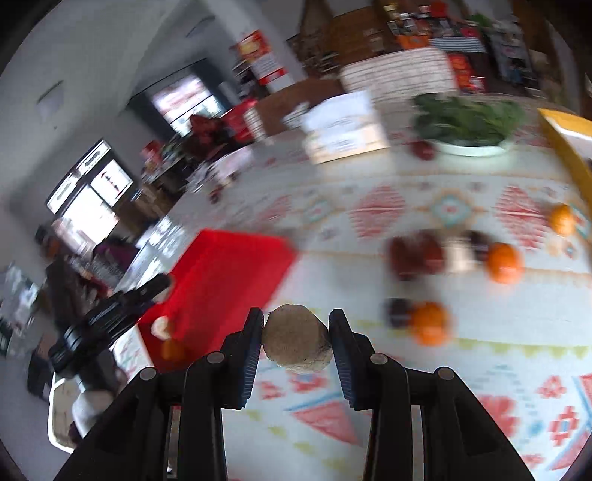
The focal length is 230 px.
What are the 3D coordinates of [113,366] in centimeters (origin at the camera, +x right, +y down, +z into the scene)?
(-19.0, 12.7, 15.4)

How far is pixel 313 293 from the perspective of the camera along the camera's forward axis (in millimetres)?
242

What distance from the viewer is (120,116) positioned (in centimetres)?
373.1

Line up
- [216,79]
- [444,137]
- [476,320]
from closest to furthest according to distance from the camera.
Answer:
[476,320], [444,137], [216,79]

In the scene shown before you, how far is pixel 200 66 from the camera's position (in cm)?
513.2

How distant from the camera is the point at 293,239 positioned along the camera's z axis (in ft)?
1.051

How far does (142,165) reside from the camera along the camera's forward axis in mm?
4351

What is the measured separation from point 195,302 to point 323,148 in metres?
0.348

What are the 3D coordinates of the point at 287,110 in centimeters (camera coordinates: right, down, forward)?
(-3.6, -56.2, 87.9)

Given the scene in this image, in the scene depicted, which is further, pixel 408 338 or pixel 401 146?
pixel 401 146

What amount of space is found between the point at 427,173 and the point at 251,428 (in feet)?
1.211

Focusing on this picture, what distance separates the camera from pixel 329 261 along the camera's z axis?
0.261 metres

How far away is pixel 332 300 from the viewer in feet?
0.733

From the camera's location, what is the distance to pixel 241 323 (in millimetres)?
259

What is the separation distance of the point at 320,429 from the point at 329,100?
47.3 cm

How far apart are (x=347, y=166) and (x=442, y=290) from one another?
0.277 meters

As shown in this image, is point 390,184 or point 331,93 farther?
point 331,93

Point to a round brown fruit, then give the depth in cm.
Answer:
(298,338), 10.6 cm
